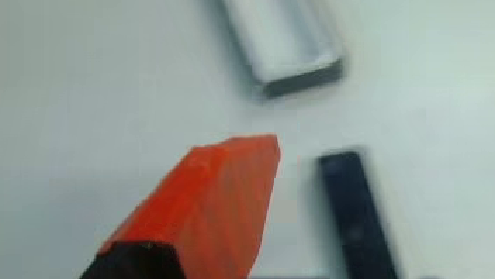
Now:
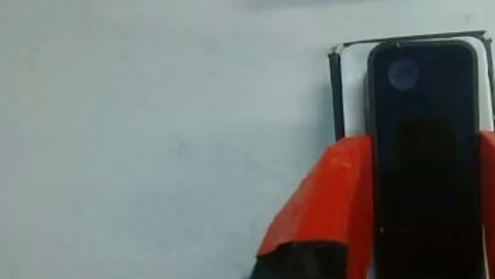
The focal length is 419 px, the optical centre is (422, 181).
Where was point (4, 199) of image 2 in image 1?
out of view
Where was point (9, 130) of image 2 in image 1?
out of view
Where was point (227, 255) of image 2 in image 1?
[157, 53]
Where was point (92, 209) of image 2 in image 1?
[54, 41]
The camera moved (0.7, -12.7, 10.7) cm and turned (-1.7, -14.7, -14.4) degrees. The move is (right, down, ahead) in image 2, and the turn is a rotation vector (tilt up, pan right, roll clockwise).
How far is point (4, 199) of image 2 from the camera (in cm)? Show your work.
Match in image 1: out of view, so can't triangulate
Depth ≈ 14.3 cm
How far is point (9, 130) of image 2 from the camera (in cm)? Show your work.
Match in image 1: out of view, so can't triangulate
Depth ≈ 14.7 cm
